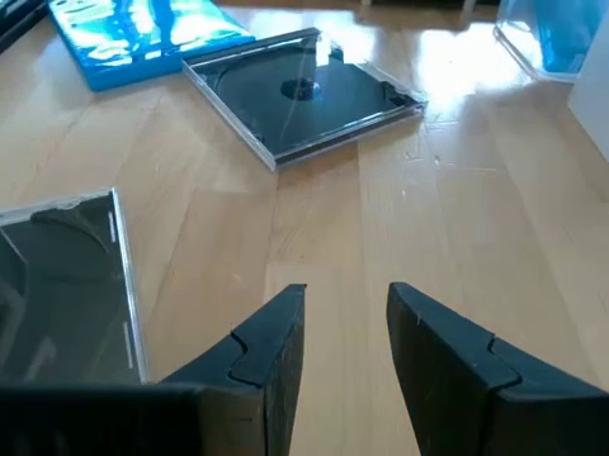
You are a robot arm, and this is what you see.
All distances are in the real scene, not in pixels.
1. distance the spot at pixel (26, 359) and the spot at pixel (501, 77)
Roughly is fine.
about 37 cm
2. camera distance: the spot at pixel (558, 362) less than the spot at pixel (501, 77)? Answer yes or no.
yes
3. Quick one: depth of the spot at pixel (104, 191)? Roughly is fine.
about 22 cm
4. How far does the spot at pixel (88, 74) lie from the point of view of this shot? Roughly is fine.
about 30 cm
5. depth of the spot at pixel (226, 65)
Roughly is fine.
about 33 cm
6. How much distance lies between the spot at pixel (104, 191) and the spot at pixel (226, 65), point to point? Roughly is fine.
about 16 cm
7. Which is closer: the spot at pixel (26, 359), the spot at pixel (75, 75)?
the spot at pixel (26, 359)
